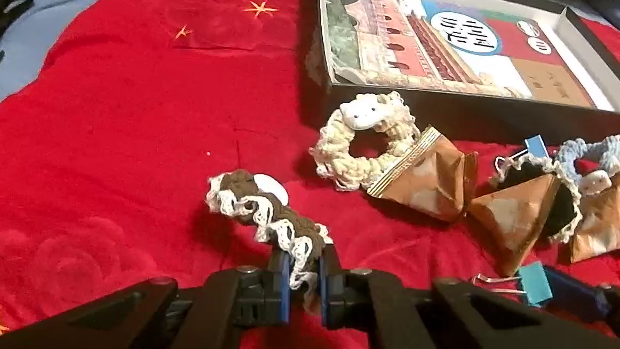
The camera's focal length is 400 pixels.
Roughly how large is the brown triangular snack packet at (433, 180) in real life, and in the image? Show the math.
Actual size ≈ 4.6 cm
Endpoints: (399, 160), (469, 201)
Size in the image = √((469 − 399)² + (201 − 160)²) = 81 px
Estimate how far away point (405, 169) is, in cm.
21.5
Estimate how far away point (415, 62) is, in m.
0.316
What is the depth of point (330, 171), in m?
0.216
